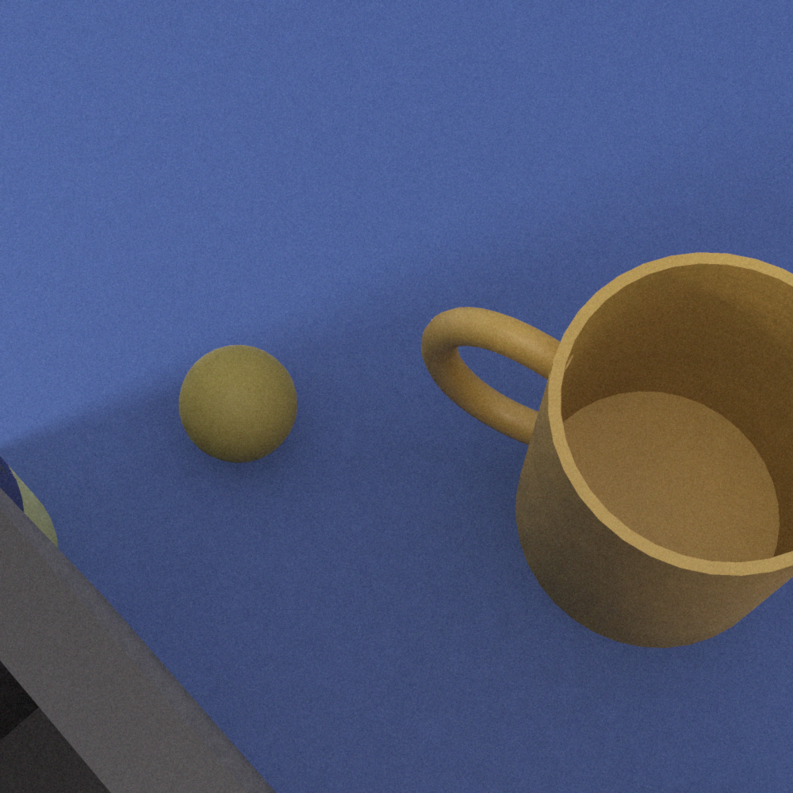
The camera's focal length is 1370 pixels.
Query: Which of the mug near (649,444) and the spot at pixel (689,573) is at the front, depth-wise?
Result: the spot at pixel (689,573)
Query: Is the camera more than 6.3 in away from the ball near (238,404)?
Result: yes
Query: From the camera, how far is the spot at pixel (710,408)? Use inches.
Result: roughly 16.3 in
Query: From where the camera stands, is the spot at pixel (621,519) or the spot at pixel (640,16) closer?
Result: the spot at pixel (621,519)
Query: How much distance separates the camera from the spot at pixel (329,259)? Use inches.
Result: roughly 17.1 in
